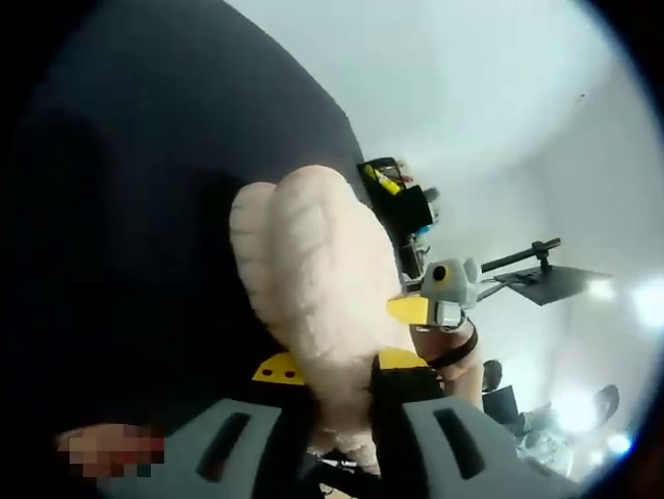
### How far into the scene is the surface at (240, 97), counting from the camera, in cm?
17.8

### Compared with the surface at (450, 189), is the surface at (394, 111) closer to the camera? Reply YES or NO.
YES

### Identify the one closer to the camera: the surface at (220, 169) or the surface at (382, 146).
surface at (220, 169)

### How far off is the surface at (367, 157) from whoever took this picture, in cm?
106.4

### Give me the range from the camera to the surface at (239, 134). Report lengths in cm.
16.5

